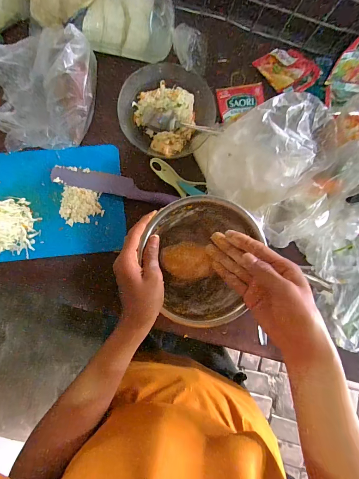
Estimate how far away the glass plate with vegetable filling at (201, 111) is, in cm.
48.0
